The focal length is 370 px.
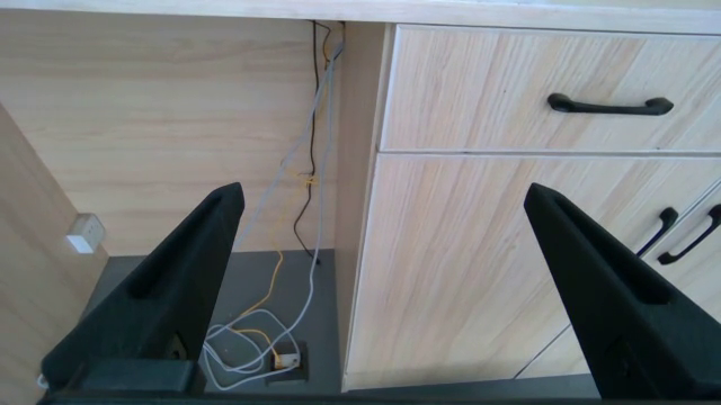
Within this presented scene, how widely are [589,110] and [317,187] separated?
0.82 metres

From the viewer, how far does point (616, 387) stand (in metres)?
0.09

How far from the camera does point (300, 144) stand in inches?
38.55

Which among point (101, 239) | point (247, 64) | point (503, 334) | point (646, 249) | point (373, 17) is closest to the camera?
point (373, 17)

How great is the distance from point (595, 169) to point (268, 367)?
0.95 meters

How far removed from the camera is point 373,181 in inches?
15.97

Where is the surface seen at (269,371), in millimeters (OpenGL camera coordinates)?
(-255, -442, -1049)

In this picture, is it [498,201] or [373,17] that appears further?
[498,201]

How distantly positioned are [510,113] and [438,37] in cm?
10.7

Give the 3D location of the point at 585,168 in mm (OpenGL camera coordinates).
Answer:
(243, 48, -412)

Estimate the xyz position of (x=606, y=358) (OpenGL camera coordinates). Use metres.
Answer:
(0.058, -0.034, -0.090)

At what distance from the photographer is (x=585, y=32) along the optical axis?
302mm

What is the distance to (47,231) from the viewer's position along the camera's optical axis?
972mm

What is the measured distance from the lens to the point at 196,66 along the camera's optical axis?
2.682 feet

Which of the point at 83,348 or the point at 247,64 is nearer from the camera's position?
the point at 83,348

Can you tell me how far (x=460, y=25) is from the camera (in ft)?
0.95

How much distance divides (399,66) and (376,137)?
77mm

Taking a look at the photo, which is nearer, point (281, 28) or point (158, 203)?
point (281, 28)

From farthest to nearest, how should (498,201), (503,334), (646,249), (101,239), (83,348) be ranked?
1. (101,239)
2. (503,334)
3. (646,249)
4. (498,201)
5. (83,348)

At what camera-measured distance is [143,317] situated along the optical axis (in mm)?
78

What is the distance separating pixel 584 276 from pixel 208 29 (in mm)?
856

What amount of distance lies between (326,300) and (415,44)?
99.1cm

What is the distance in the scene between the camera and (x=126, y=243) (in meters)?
1.22
